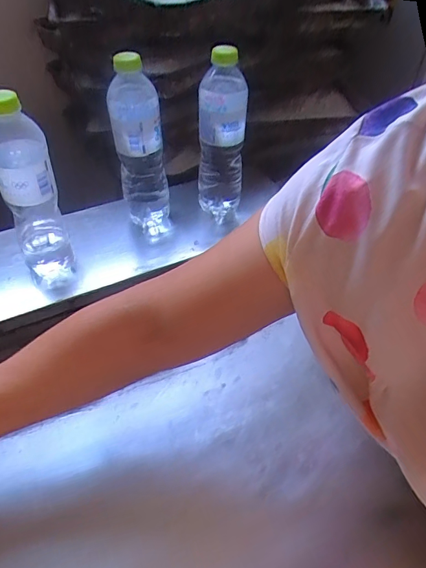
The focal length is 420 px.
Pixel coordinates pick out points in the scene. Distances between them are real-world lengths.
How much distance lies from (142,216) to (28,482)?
37.8cm

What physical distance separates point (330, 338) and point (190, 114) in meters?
0.561

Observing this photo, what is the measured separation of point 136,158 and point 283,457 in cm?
41.2

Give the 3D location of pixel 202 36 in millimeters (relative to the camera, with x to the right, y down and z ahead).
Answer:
(-17, -394, 669)

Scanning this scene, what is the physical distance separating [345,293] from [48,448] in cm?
37.2

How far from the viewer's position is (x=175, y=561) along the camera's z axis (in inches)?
15.41

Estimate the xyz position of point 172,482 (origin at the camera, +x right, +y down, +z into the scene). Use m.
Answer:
(-0.042, 0.206, 0.435)

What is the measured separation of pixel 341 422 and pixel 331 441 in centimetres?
2.7

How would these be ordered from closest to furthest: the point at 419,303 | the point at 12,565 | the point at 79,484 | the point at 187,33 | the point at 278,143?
the point at 419,303 → the point at 12,565 → the point at 79,484 → the point at 187,33 → the point at 278,143

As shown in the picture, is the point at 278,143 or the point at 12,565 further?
the point at 278,143

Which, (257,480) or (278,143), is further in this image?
(278,143)

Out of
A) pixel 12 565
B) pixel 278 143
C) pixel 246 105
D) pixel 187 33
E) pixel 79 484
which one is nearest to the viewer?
pixel 12 565

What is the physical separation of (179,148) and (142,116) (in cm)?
28.6

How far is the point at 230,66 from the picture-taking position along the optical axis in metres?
0.533

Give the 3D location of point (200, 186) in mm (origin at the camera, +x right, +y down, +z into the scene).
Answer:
(-20, -154, 666)

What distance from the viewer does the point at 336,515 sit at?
1.414 feet

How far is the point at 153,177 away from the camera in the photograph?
0.608 meters

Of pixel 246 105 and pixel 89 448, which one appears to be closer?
pixel 89 448

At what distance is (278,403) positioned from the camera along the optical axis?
50.6 centimetres

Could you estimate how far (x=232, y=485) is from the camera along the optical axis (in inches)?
17.24

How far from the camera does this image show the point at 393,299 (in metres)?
0.270

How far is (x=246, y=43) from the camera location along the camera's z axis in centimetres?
76.5

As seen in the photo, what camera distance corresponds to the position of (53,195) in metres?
0.487
